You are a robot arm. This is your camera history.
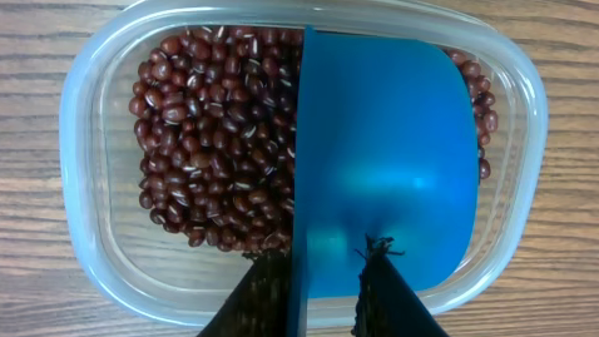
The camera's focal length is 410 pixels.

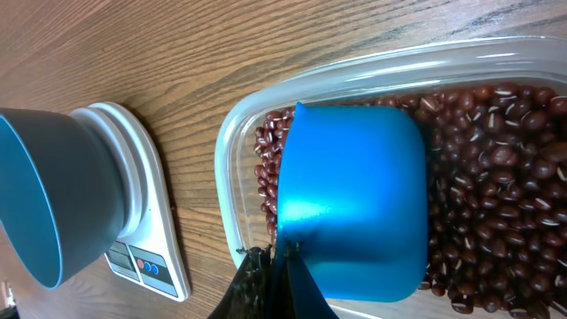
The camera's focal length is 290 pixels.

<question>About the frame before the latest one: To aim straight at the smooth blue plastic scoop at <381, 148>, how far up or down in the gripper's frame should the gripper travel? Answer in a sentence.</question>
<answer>Offset is 0.023 m up.</answer>
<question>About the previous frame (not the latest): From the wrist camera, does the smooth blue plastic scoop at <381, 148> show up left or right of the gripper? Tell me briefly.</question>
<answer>Easy: right.</answer>
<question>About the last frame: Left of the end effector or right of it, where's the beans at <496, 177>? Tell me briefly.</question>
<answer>Confirmed: right.</answer>
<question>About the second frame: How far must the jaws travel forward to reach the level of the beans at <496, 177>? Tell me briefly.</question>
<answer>0.020 m from the fingertips.</answer>
